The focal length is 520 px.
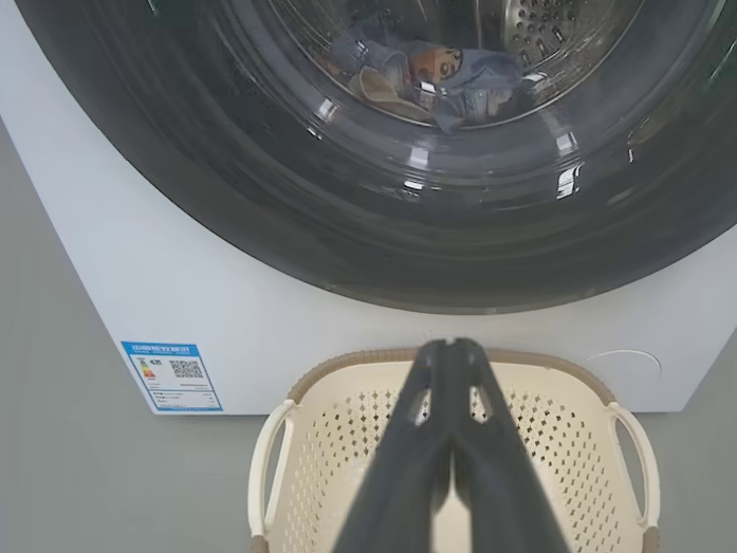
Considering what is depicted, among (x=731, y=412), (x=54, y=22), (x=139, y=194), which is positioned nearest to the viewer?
(x=54, y=22)

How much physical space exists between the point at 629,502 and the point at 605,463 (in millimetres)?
43

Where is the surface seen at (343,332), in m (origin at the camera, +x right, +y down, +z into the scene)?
(-0.020, 0.050, 0.458)

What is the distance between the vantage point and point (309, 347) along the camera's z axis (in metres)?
0.473

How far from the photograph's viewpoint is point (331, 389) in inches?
18.05

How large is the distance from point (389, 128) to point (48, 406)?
473 millimetres

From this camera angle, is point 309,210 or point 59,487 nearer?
point 309,210

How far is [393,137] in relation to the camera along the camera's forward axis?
0.365m

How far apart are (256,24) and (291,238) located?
5.19 inches

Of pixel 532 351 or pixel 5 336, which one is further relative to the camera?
pixel 5 336

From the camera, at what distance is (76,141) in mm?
354

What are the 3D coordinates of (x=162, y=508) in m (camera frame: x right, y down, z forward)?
(-0.182, 0.209, 0.502)

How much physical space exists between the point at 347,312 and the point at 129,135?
0.206 m

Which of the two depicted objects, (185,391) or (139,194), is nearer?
(139,194)

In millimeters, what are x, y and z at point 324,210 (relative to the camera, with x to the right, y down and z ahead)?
(-27, -41, 338)

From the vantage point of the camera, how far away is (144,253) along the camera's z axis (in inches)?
16.25

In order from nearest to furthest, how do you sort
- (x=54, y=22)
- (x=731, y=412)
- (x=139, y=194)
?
(x=54, y=22) → (x=139, y=194) → (x=731, y=412)

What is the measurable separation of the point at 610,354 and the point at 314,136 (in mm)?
335

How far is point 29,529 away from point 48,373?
0.183 m

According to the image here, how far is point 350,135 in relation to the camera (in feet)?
1.156

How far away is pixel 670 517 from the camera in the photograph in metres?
0.442

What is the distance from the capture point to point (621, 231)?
31.6 centimetres

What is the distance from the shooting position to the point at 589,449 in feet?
1.452
